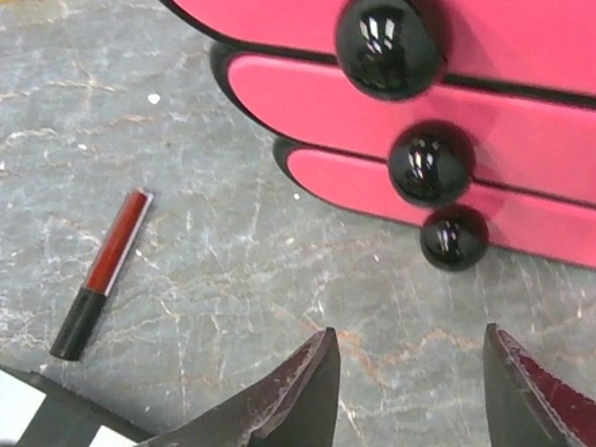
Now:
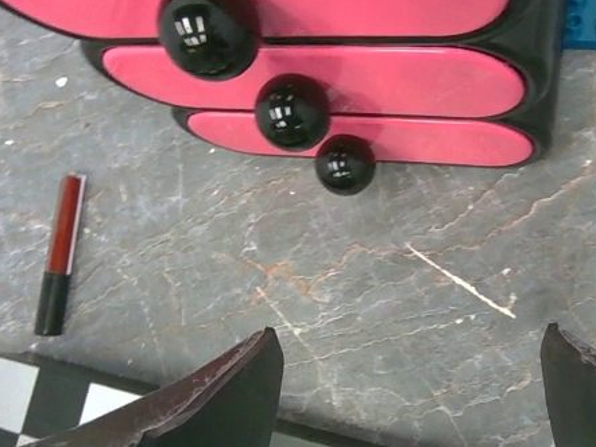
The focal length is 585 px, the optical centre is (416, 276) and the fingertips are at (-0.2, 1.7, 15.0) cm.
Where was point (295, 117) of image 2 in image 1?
[433, 169]
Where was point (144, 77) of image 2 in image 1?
[264, 97]
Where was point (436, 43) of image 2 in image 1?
out of view
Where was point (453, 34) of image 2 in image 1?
out of view
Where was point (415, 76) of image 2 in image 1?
[589, 150]
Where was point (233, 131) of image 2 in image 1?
[326, 179]
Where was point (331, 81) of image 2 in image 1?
[483, 138]
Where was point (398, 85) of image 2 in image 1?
[561, 158]
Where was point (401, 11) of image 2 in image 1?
out of view
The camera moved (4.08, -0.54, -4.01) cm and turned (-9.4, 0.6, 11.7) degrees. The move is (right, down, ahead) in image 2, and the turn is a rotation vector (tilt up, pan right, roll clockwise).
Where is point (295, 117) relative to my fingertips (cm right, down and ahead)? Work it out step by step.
Match in image 1: (433, 169)
Lens distortion: small
With the camera's turn undone = (433, 169) rotated by (9.4, -0.6, -11.7) degrees = (394, 66)
Parallax in x = 394 − 295 = 99 px
Pixels from centre = 394 − 416 = -22 px
Depth = (focal length × move right − pixels from centre × move ahead) ÷ parallax = (585 × 4.08 − (-22) × (-4.01)) ÷ 99 = (2386.8 − 88.22) ÷ 99 = 2298.58 ÷ 99 = 23.2 cm
Right of the camera = (x − centre x) × depth ÷ focal length = (295 − 416) × 23.2 ÷ 585 = -4.8 cm
Down from the camera = (y − centre y) × depth ÷ focal length = (117 − 276) × 23.2 ÷ 585 = -6.3 cm
Offset = (right, down, depth) − fingertips = (-4.8, -6.3, 23.2) − (-0.2, 1.7, 15.0) = (-4.6, -8.0, 8.2) cm
Between the fingers? no
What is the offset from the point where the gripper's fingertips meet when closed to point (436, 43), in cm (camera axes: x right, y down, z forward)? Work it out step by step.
Match in image 1: out of view, so can't triangulate
Depth by eye ≈ 19.1 cm
Right of the camera = (x − centre x) × depth ÷ focal length = (436 − 416) × 19.1 ÷ 585 = 0.7 cm
Down from the camera = (y − centre y) × depth ÷ focal length = (43 − 276) × 19.1 ÷ 585 = -7.6 cm
Offset = (right, down, depth) − fingertips = (0.7, -7.6, 19.1) − (-0.2, 1.7, 15.0) = (0.9, -9.3, 4.1) cm
Between the fingers? no
